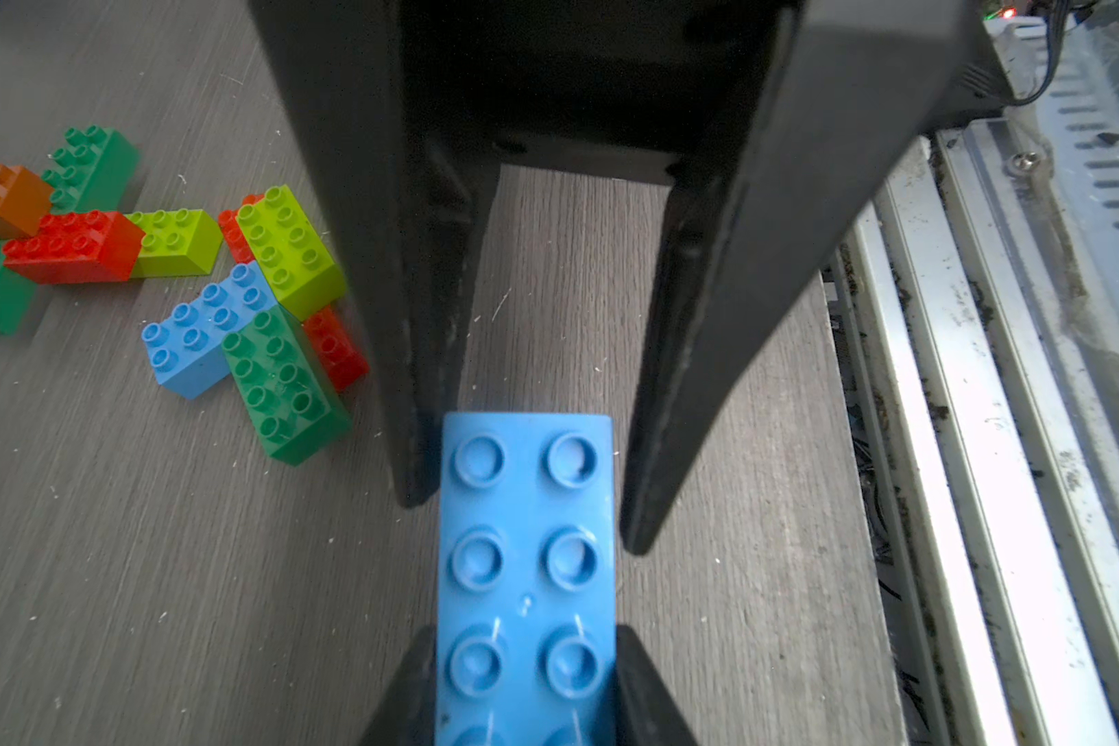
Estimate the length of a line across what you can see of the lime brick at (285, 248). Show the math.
Real span ≈ 6.8 cm
Endpoints: (256, 202), (323, 307)
Span in pixels = √((323 − 256)² + (307 − 202)²) = 125 px
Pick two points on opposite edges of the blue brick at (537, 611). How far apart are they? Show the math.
Real span ≈ 3.1 cm
Endpoints: (438, 610), (613, 613)
Span in pixels = √((613 − 438)² + (613 − 610)²) = 175 px
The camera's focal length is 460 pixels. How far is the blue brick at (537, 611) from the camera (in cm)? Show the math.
Depth = focal length × real span ÷ span in pixels = 460 × 3.1 ÷ 175 = 8.1 cm
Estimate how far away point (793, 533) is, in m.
0.187
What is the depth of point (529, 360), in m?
0.232
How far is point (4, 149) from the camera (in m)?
0.378
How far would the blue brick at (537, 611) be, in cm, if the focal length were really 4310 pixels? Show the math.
Depth = focal length × real span ÷ span in pixels = 4310 × 3.1 ÷ 175 = 76.3 cm
